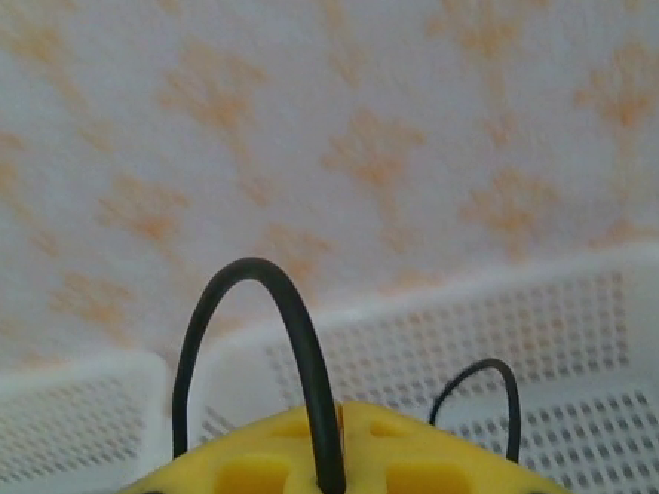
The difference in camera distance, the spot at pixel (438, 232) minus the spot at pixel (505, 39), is 85mm.
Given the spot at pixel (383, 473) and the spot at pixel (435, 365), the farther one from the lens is the spot at pixel (435, 365).
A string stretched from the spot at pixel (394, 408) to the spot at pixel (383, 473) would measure 387mm.
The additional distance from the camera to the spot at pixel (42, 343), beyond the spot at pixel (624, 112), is 121mm.
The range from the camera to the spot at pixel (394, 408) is 443mm.
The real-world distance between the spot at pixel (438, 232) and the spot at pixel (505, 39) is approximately 129mm.
